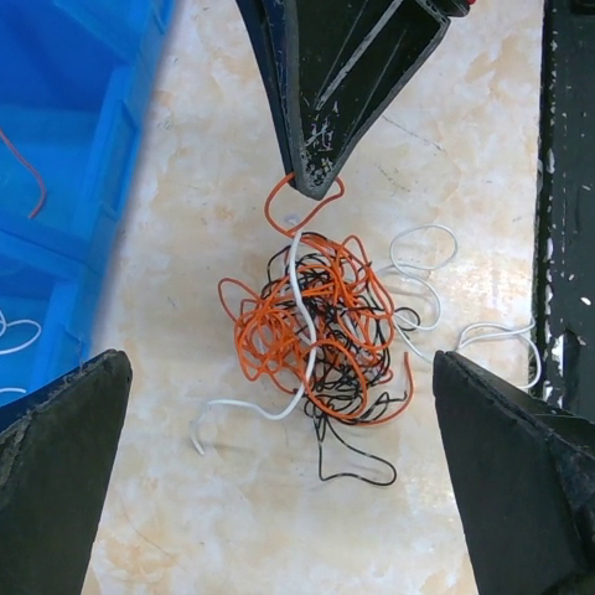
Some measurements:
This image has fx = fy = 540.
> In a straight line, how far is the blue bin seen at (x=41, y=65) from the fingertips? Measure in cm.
Something like 32.7 cm.
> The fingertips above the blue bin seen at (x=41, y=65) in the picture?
No.
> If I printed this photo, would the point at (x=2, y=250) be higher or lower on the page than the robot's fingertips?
The point at (x=2, y=250) is higher in the photo.
